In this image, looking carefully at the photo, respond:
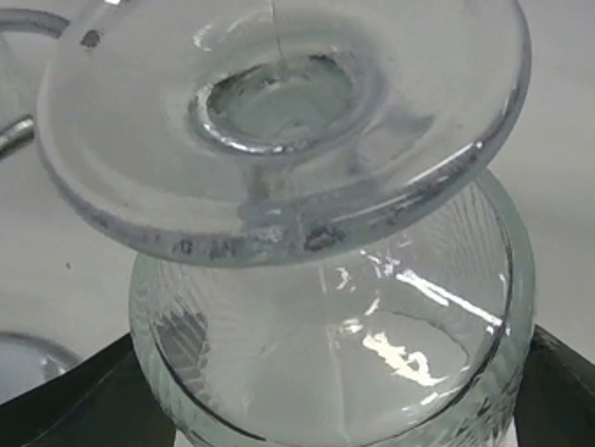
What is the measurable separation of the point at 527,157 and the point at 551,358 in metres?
0.337

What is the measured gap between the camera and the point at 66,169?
0.079 m

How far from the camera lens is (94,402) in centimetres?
10.0

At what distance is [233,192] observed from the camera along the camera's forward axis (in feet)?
0.246

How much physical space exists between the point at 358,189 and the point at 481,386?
1.69 inches

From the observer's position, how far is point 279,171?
76 mm

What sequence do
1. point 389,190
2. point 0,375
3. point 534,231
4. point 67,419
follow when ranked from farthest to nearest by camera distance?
point 534,231 → point 0,375 → point 67,419 → point 389,190

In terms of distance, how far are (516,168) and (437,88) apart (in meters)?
0.367

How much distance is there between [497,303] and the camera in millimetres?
101

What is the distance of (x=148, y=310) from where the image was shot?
0.109 metres

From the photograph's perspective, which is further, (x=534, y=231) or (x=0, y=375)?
(x=534, y=231)

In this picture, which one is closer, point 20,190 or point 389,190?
point 389,190

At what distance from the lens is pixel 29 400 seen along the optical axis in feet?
0.332

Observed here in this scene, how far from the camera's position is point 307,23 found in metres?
0.088

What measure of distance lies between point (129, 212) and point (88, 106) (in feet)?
0.055

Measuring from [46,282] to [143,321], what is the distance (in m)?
0.303

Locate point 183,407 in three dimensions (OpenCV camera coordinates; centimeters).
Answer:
(-1.7, 2.8, 10.4)

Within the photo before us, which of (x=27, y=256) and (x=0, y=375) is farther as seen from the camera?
(x=27, y=256)

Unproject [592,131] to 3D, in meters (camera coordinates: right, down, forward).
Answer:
(0.193, -0.060, 0.441)

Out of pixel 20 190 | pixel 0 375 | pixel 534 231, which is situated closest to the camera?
pixel 0 375

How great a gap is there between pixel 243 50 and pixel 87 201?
0.028 meters

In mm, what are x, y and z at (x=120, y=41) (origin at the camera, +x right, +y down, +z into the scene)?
(-22, -23, 89)

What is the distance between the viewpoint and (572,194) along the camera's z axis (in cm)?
41.1
